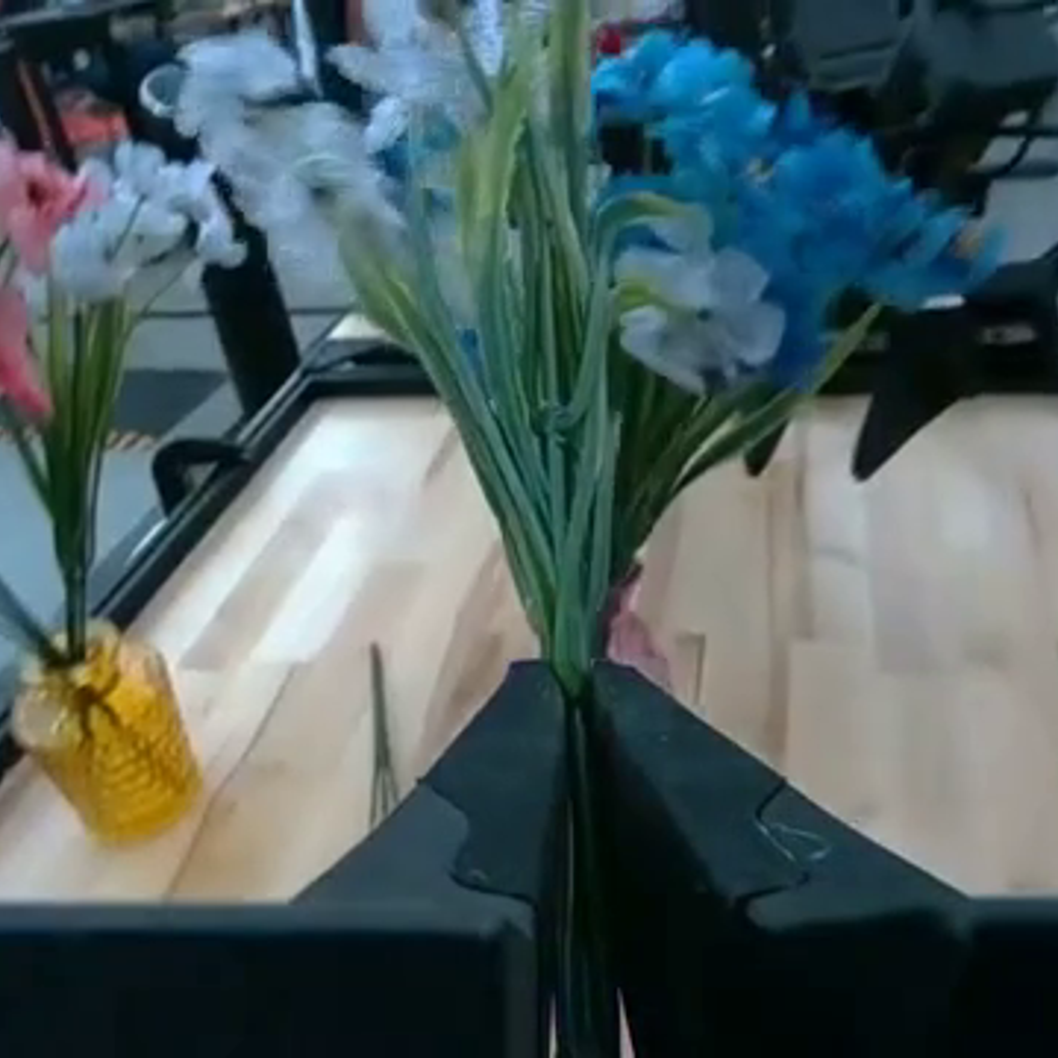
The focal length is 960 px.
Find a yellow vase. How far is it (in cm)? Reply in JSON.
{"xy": [98, 721], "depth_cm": 43.6}
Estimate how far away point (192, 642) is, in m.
0.59
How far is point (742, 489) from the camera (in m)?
0.64
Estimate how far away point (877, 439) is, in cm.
43.9
